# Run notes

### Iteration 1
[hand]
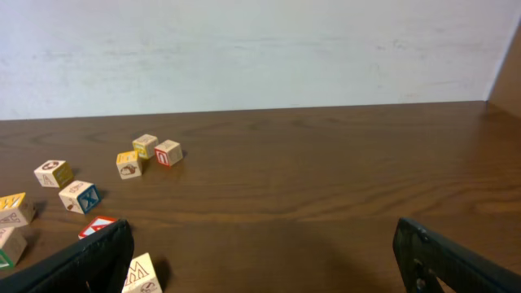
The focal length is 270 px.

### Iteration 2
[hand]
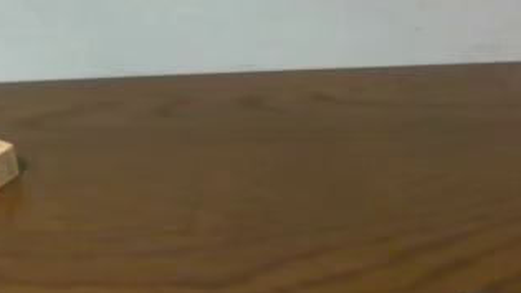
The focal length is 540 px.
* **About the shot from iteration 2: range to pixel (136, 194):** 409 millimeters.
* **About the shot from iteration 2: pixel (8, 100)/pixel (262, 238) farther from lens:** Pixel (8, 100).
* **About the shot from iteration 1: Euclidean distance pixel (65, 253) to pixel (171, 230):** 264 millimeters.
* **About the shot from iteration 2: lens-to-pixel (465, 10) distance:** 619 millimeters.
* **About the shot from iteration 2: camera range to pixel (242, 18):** 575 millimeters.
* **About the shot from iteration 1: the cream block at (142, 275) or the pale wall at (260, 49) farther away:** The pale wall.
